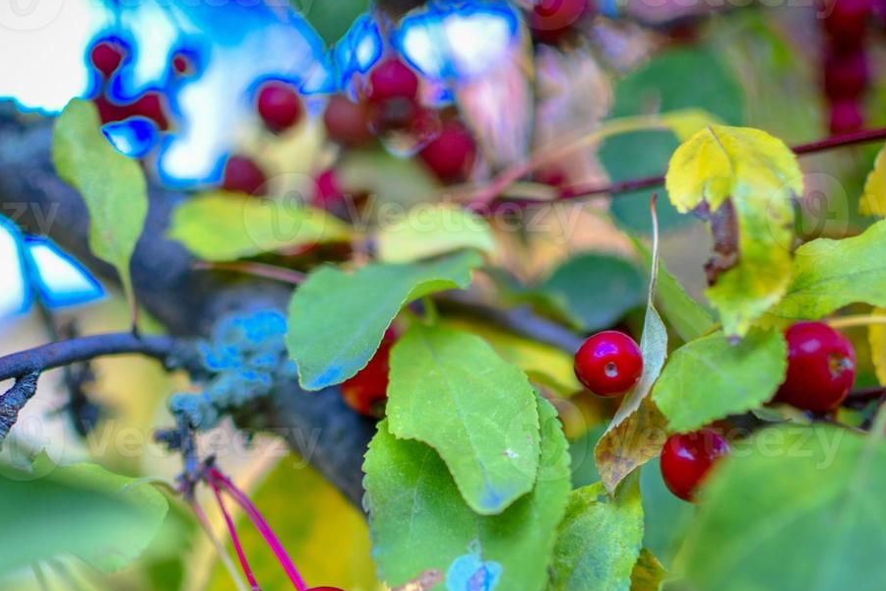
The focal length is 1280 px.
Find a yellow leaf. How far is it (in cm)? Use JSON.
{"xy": [740, 215], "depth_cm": 14.8}
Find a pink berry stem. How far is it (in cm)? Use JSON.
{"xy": [260, 526], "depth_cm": 18.3}
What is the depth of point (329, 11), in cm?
21.9
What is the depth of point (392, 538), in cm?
15.2
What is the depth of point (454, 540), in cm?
15.0
